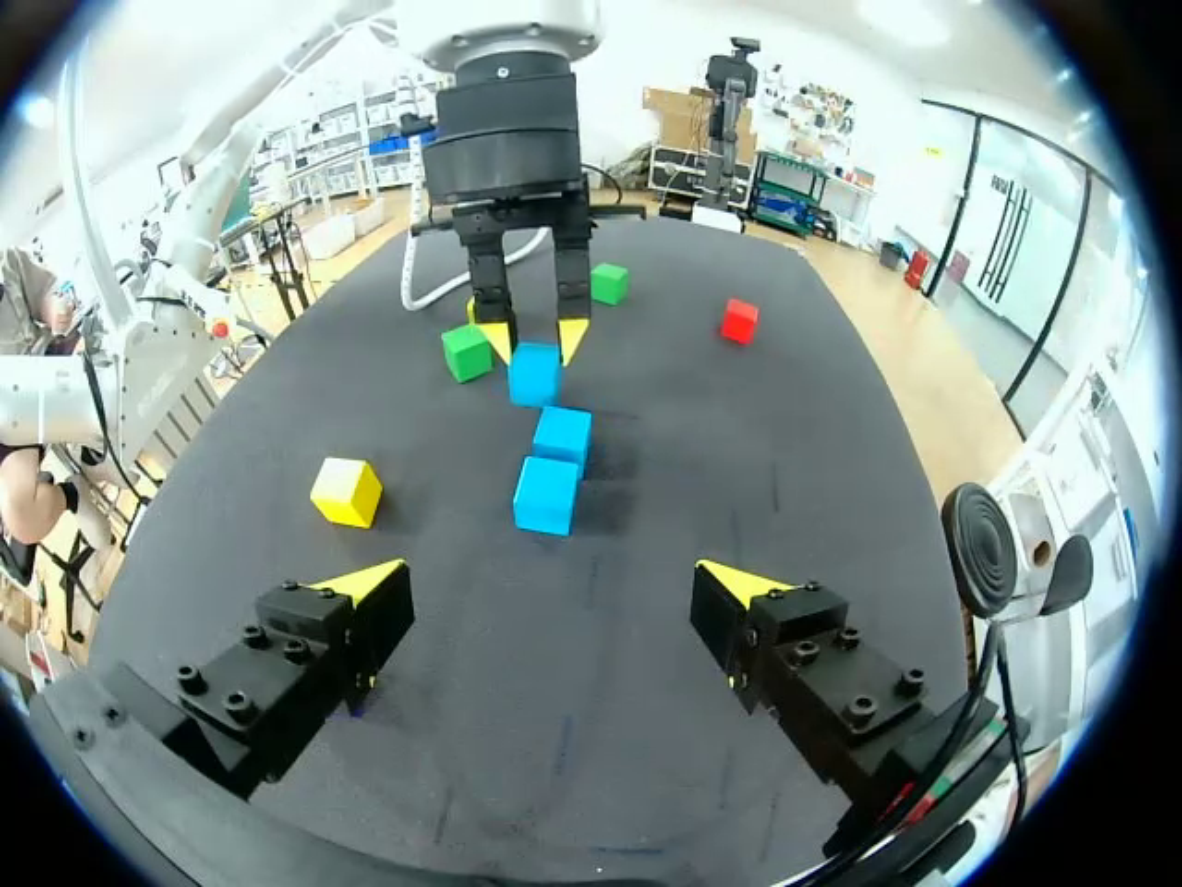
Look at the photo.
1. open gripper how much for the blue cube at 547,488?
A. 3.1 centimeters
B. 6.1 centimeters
A
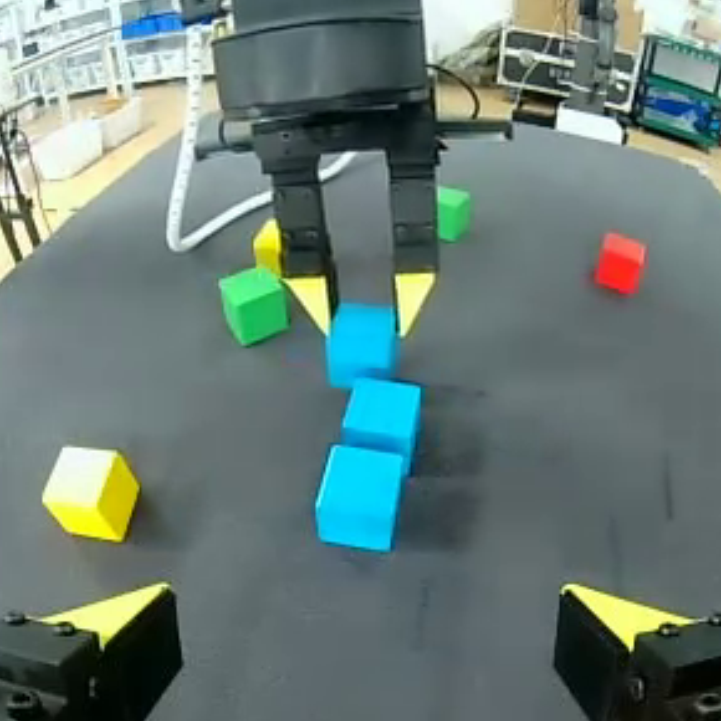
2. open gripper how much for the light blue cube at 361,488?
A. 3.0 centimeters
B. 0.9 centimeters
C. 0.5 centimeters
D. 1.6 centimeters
A
